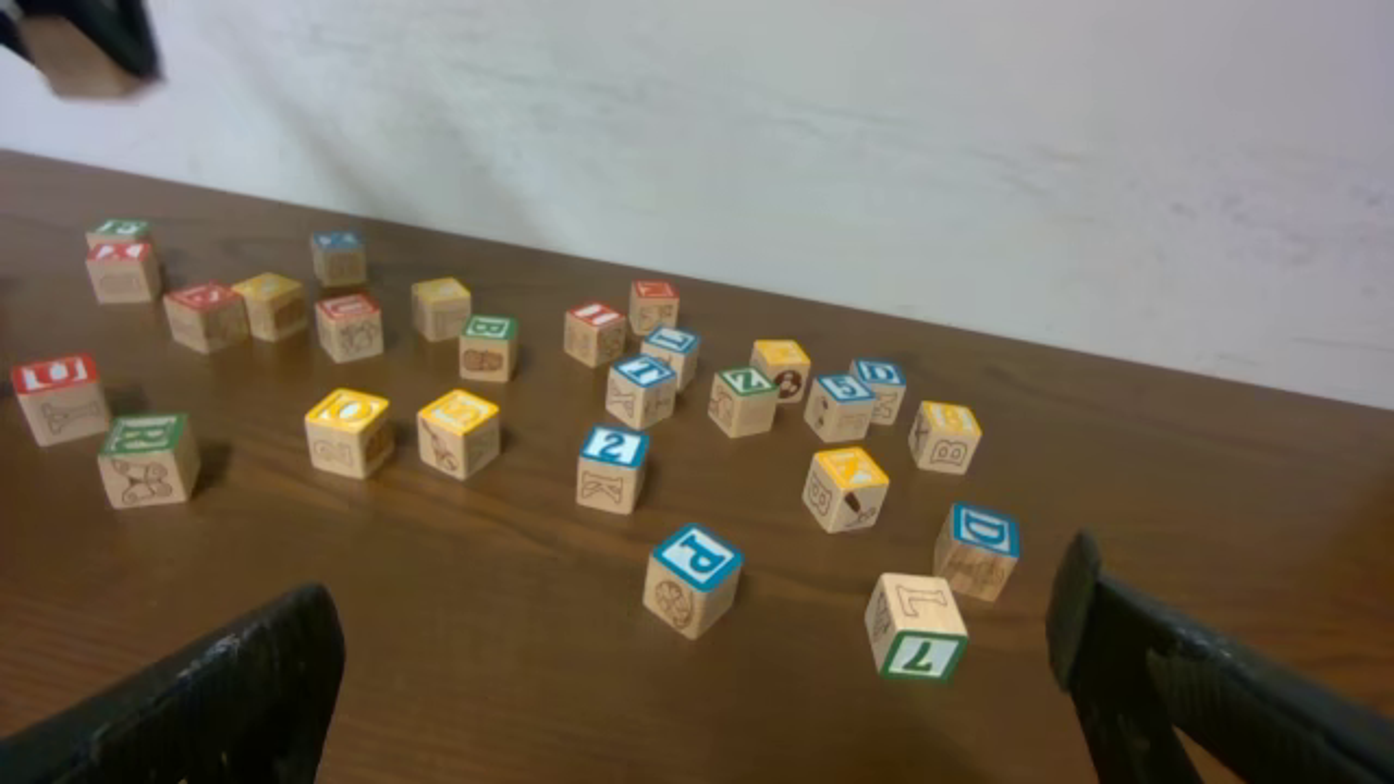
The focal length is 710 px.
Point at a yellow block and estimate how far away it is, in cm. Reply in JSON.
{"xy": [351, 410], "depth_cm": 34.9}
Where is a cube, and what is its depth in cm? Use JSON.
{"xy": [59, 395], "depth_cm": 33.3}
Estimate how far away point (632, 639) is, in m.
0.297
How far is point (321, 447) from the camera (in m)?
0.346
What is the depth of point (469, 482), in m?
0.363
